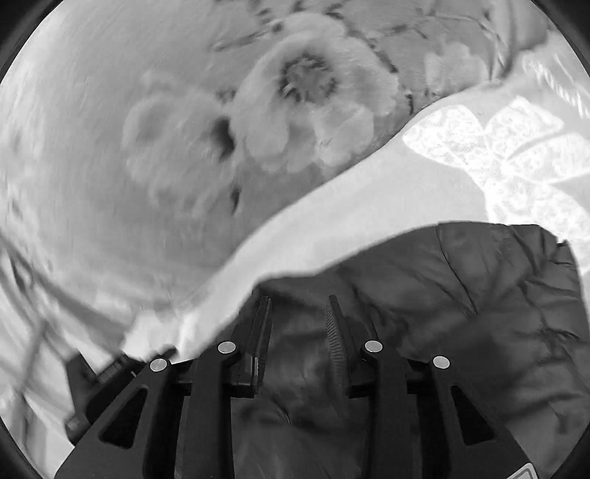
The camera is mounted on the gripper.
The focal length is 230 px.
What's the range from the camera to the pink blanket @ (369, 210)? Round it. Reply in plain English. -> Roughly 25 centimetres from the viewpoint.
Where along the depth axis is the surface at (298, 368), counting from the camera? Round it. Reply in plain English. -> It's roughly 19 centimetres from the lens.
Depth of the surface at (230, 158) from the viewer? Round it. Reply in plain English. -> The camera is 26 centimetres from the surface at (230, 158).
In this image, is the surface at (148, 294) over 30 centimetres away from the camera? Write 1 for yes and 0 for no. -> 1
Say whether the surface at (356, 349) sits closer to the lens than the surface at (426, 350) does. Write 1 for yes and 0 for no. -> 1
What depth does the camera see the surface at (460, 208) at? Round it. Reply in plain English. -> About 17 centimetres from the camera.
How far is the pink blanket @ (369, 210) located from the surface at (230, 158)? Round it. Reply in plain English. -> The distance is about 18 centimetres.
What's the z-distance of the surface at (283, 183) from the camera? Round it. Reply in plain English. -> The camera is 32 centimetres from the surface at (283, 183).
